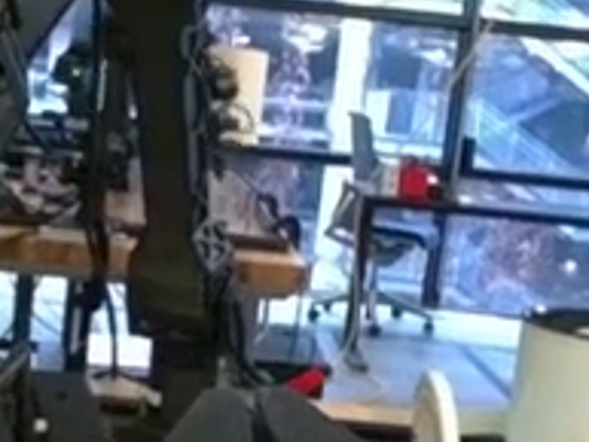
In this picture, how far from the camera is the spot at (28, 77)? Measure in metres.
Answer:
0.460 metres
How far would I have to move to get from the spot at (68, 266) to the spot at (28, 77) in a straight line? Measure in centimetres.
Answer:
130.6 centimetres
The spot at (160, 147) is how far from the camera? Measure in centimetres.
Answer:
69.9 centimetres
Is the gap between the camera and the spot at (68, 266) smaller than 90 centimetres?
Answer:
nope
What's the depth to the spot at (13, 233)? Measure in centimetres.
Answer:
173.9 centimetres
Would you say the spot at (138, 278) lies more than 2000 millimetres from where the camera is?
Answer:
nope
